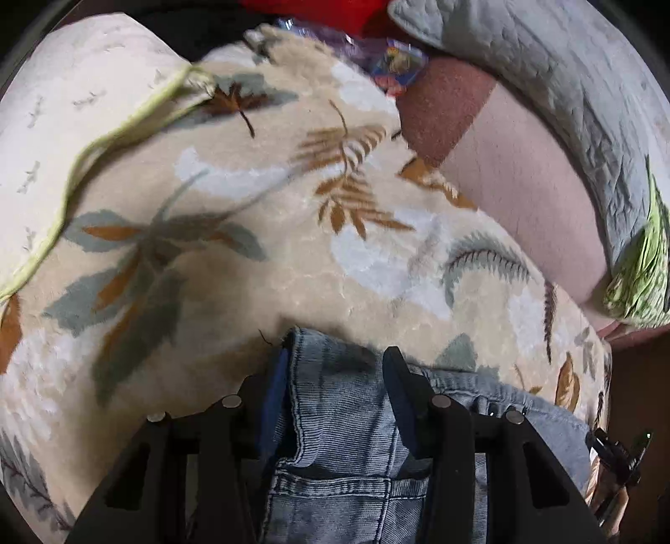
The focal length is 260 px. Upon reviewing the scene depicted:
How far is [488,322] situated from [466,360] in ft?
0.183

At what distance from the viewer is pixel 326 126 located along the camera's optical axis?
20.9cm

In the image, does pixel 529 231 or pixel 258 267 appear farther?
pixel 529 231

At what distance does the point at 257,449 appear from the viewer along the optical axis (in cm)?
6.1

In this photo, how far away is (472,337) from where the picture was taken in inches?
7.63

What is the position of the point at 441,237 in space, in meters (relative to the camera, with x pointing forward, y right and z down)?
(0.225, 0.101, -0.047)

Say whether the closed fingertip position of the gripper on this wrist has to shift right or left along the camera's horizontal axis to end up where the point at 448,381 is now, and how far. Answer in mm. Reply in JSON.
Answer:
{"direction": "right", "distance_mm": 79}

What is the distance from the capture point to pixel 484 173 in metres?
0.290

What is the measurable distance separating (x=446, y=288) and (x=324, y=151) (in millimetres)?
154

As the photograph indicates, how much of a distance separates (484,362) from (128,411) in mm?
255

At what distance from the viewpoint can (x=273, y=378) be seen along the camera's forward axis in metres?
0.090

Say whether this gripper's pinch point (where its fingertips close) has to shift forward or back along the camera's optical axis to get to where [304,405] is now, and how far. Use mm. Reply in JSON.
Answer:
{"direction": "back", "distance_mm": 21}

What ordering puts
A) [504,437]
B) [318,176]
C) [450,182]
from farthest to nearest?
[450,182] > [318,176] > [504,437]

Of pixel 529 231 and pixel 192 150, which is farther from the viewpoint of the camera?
pixel 529 231

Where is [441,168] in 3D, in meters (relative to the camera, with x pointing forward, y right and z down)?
(0.308, 0.150, -0.166)

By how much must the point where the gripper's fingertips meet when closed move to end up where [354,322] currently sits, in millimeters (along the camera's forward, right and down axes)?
(28, 13, -13)

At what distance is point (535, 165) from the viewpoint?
0.820ft

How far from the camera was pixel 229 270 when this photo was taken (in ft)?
0.437

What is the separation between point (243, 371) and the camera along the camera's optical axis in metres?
0.119

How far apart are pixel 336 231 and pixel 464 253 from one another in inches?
5.50

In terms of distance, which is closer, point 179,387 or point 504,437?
point 504,437

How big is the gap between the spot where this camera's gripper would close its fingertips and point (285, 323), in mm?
32

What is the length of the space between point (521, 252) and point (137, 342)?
0.452 meters

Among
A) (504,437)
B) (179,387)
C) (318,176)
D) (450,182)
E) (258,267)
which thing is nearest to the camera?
(504,437)

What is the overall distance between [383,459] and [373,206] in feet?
0.614

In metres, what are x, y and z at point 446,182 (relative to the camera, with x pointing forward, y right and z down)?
(0.294, 0.148, -0.138)

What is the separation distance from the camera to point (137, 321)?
107mm
